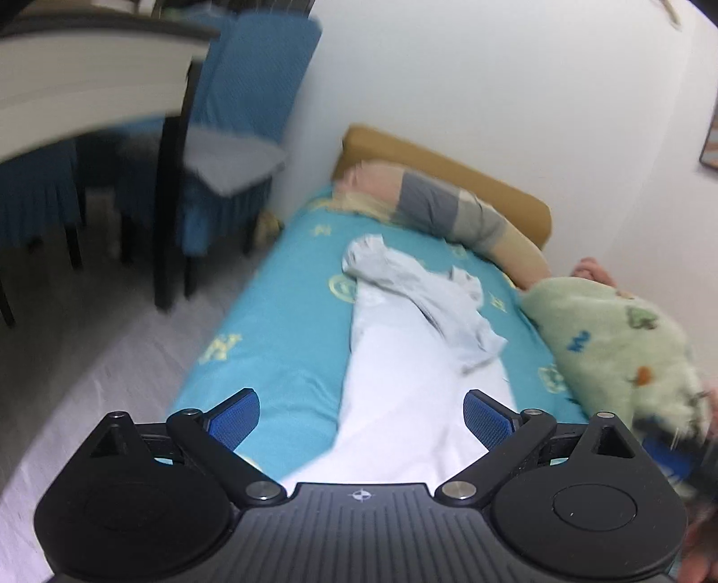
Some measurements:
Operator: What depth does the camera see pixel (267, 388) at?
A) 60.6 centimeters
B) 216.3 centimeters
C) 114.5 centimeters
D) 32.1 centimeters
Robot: D)
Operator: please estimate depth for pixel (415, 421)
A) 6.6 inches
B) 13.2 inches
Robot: B)
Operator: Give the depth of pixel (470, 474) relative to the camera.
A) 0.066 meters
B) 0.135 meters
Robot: A)
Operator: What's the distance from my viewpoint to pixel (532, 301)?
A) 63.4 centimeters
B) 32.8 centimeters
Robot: A)
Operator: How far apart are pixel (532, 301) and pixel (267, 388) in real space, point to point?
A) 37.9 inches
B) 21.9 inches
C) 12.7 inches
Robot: B)
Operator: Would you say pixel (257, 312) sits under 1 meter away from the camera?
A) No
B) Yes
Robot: B)
